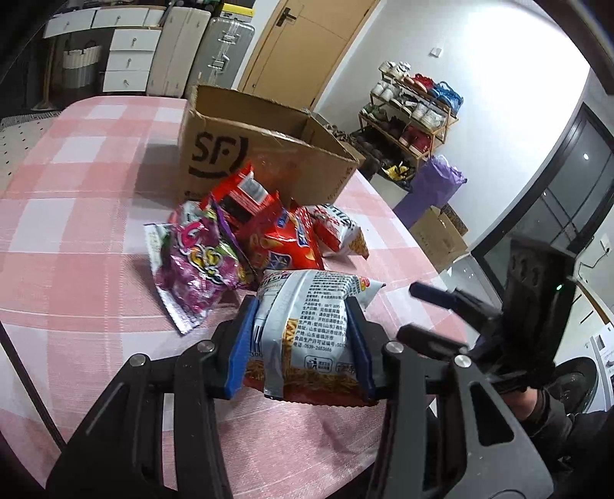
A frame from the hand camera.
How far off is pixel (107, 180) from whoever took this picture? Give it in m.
0.231 m.

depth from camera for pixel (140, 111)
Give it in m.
0.371 m.

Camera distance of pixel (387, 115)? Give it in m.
1.952 m.

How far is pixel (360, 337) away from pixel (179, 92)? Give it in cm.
220.3 cm.

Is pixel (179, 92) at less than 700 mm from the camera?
Nope.

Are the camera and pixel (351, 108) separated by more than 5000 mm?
Nope.

